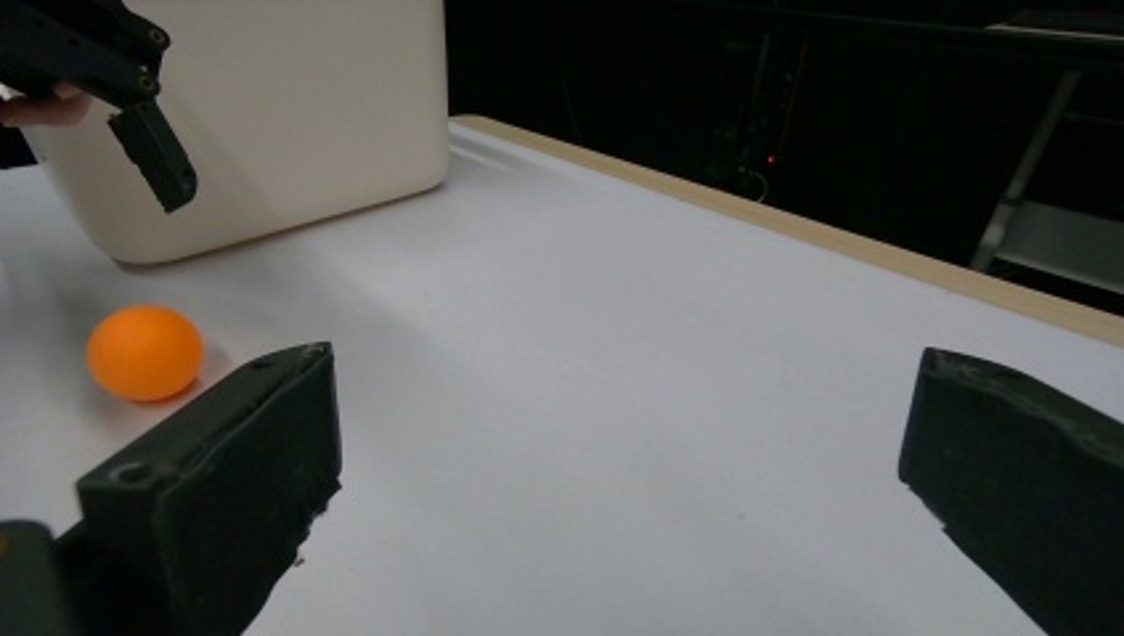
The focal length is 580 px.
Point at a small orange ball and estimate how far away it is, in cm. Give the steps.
Location: (147, 340)
Endpoints: (145, 306), (145, 401)
Span in pixels = 401 − 306 = 95 px
Real span ≈ 4.0 cm
Distance from the camera = focal length × real span / span in pixels = 580 × 4.0 / 95 = 24.4 cm
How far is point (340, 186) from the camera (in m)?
0.40
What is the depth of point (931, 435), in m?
0.09
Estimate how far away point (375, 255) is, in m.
0.37
